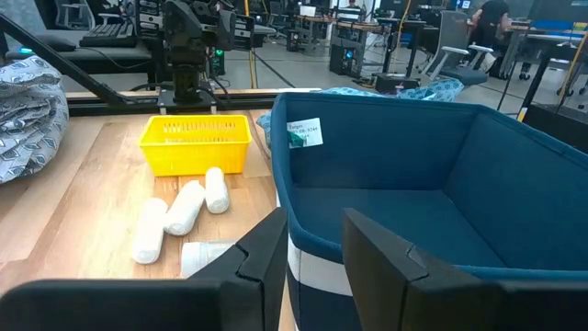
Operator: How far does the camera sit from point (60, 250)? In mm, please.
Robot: 296 millimeters.
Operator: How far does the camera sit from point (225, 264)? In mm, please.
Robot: 64 millimeters.
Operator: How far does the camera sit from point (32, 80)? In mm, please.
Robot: 397 millimeters.
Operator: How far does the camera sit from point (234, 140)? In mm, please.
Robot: 498 millimeters.
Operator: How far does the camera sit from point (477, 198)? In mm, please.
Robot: 371 millimeters.
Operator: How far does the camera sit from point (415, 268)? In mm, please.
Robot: 63 millimeters.
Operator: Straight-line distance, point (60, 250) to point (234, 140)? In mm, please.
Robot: 276 millimeters.
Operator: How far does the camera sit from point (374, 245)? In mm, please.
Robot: 76 millimeters.
